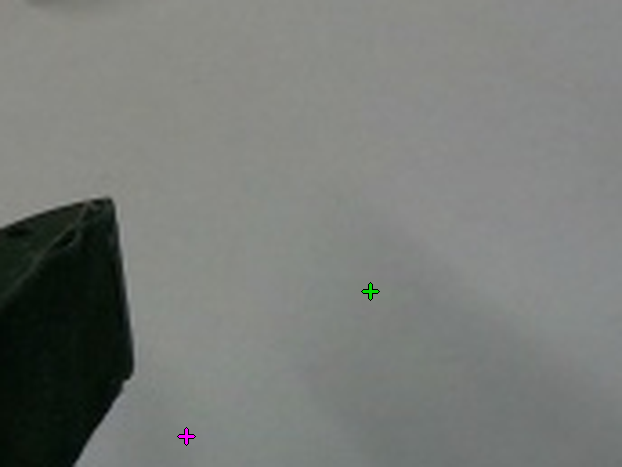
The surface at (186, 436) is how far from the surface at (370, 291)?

36 mm

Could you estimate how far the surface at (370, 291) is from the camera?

130 mm

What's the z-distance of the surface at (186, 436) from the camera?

128 mm

